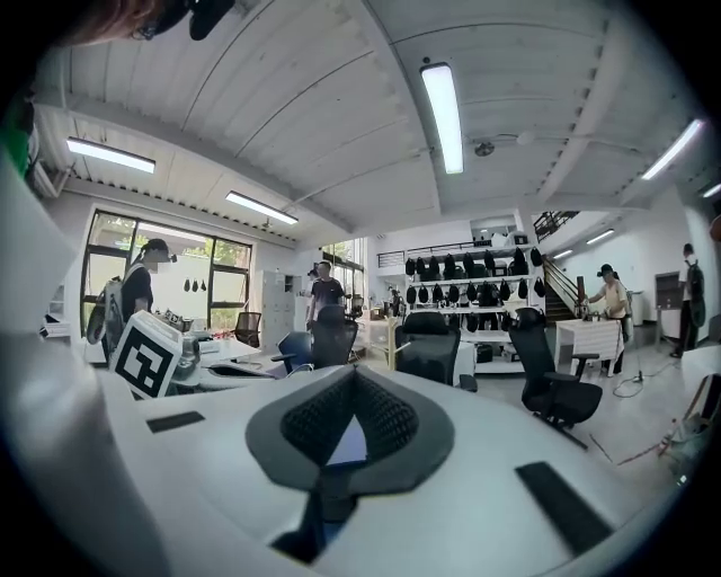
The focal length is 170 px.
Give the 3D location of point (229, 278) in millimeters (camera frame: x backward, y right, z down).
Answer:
(-3394, -3037, -122)

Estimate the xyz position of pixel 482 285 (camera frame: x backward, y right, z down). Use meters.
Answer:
(-2.068, 1.714, 0.021)

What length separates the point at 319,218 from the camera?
299.6 centimetres

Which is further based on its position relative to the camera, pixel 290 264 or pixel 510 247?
pixel 290 264

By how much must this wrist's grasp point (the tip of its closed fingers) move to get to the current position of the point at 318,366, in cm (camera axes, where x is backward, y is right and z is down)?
(-137.8, -38.3, 72.6)

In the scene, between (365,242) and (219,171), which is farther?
(365,242)

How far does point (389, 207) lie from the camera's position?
3.010 metres

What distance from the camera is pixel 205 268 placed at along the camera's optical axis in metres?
2.890

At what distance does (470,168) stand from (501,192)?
94.0 cm

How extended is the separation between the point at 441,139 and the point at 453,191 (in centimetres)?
148.1

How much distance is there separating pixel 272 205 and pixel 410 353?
10.475 feet

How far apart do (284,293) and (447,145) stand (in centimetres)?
412.7

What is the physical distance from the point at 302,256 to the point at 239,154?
3526 mm

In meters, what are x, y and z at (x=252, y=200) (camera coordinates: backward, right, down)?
(-2.020, -1.502, -1.185)

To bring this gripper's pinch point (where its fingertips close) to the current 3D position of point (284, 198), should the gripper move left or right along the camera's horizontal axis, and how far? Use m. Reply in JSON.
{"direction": "left", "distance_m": 1.119}

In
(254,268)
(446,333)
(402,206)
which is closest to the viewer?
(446,333)

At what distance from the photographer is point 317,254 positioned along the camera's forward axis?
5410mm

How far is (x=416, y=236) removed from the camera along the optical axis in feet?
19.998

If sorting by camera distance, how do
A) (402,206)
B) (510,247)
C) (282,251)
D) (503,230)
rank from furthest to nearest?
(503,230)
(282,251)
(402,206)
(510,247)

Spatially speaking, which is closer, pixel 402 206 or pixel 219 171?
pixel 219 171

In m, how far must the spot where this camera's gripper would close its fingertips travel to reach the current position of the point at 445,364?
1.293

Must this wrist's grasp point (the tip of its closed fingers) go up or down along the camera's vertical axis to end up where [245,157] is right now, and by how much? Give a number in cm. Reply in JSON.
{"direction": "up", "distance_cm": 160.9}

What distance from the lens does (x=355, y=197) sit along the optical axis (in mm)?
2682

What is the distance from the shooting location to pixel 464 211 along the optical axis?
2655 millimetres

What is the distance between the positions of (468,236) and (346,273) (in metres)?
4.948

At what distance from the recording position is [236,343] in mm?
1439

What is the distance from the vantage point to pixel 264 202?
261.1cm
